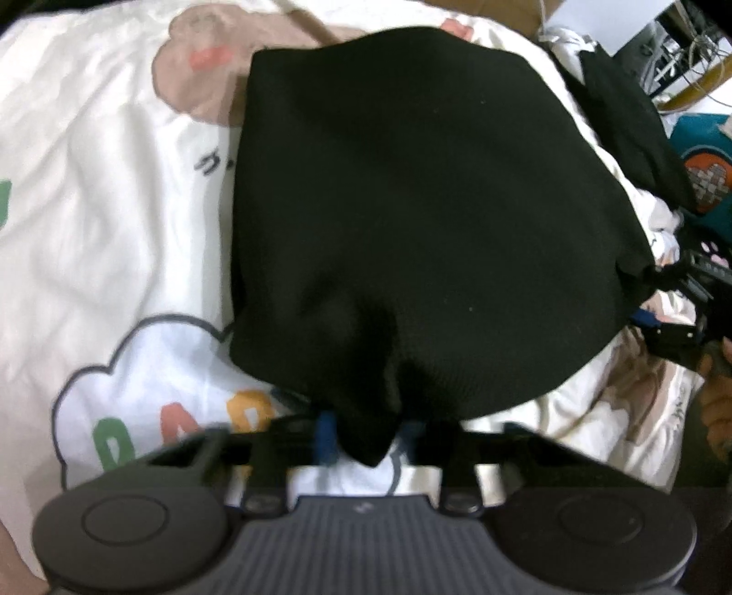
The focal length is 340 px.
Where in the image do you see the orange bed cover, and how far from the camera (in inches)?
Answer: I can't see the orange bed cover here.
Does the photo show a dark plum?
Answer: no
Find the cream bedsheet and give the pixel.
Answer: (115, 206)
